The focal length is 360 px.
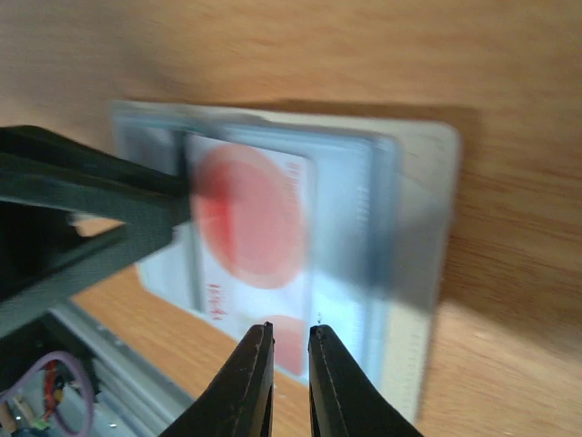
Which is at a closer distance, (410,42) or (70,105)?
(410,42)

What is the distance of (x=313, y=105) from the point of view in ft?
0.351

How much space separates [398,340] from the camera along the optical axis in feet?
0.357

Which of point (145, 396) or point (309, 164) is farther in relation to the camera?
point (145, 396)

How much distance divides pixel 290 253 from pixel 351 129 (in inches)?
1.75

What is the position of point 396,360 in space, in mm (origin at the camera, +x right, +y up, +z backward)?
(34, -45, -111)

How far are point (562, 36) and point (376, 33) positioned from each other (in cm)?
3.9

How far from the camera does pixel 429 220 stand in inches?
3.69

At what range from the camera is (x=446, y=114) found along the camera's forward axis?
8.6cm

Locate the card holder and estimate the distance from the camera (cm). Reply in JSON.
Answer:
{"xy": [429, 218], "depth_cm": 9.3}

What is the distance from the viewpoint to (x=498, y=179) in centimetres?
8.3

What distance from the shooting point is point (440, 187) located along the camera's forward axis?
0.089 meters

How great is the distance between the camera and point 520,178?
81 mm

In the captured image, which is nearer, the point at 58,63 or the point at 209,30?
the point at 209,30

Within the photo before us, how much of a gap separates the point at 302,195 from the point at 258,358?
2.00 inches

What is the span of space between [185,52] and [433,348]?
133 millimetres

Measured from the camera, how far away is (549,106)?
74mm

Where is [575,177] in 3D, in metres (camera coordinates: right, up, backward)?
(0.061, 0.008, -0.075)
